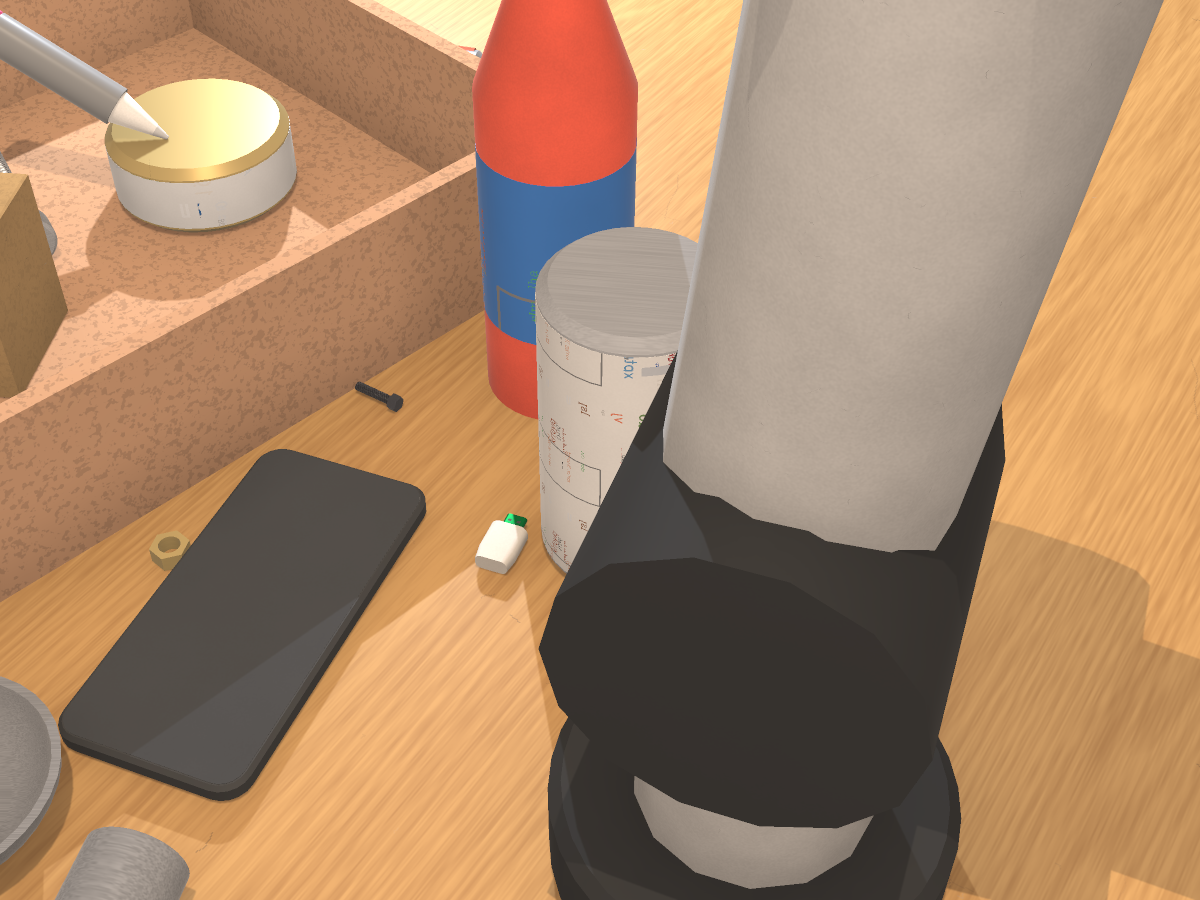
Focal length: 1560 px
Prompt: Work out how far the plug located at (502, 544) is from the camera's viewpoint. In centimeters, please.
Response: 57.8

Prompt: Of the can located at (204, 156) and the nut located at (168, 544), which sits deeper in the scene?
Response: can

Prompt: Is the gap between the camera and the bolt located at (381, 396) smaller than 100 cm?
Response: Yes.

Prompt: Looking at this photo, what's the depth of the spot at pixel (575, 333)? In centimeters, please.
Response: 49.1

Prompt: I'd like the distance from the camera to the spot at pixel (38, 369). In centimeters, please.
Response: 65.3

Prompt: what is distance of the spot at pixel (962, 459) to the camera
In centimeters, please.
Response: 33.7

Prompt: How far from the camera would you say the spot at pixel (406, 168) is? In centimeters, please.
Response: 76.2

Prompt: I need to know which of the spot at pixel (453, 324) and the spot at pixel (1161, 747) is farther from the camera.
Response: spot at pixel (453, 324)

